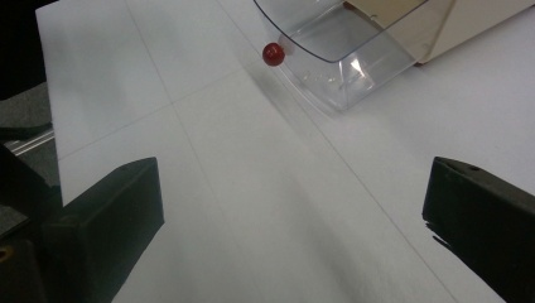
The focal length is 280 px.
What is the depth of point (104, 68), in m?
0.28
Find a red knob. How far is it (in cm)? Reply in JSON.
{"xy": [274, 54], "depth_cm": 20.0}
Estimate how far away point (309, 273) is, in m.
0.16
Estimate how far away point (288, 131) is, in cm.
21.3
